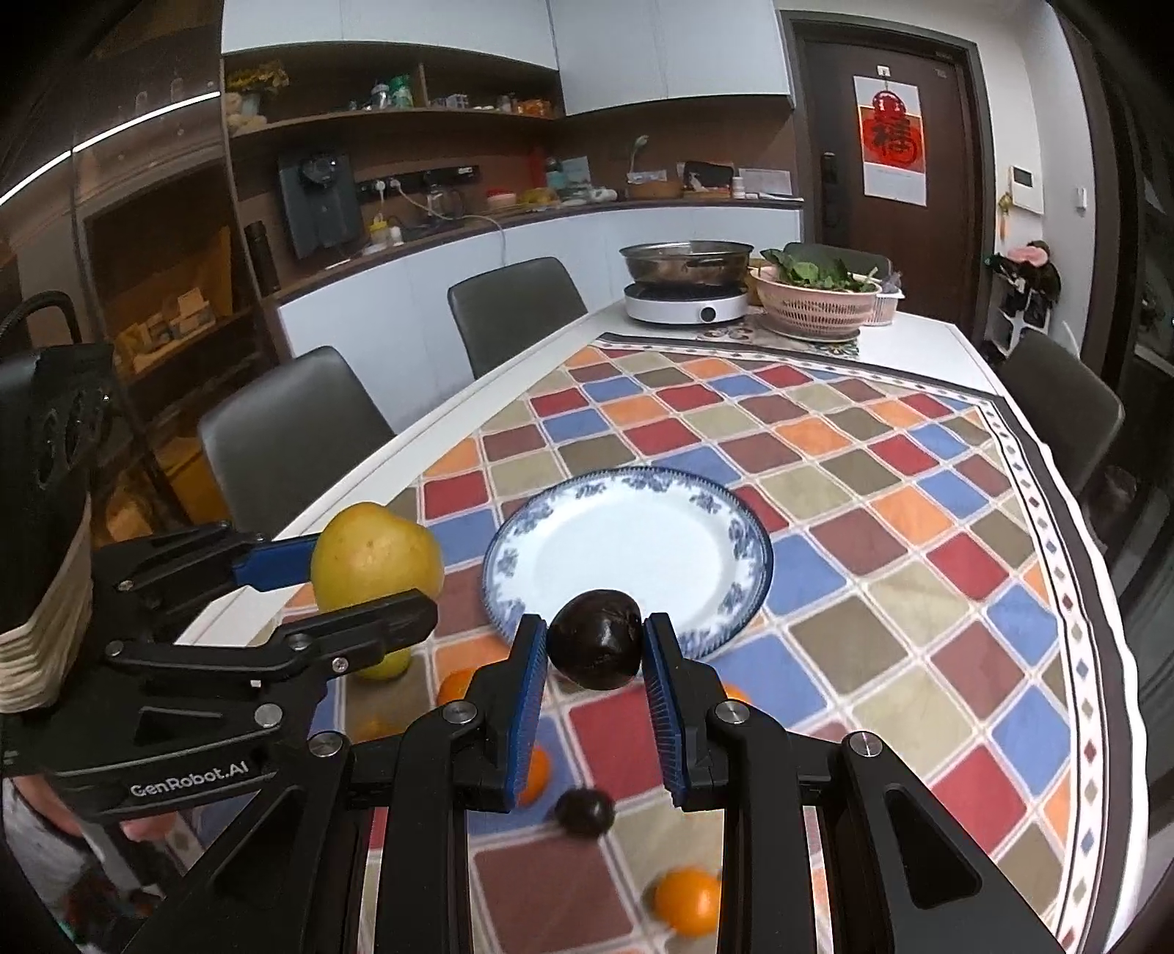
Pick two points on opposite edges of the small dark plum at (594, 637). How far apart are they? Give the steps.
Real size ≈ 2.7 cm
Opposite edges: (591, 689), (597, 590)
Size in the image = sqrt((597 - 591)^2 + (689 - 590)^2) = 99 px
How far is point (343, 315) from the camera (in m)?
0.890
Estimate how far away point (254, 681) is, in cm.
8.1
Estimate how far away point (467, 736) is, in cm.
7.2
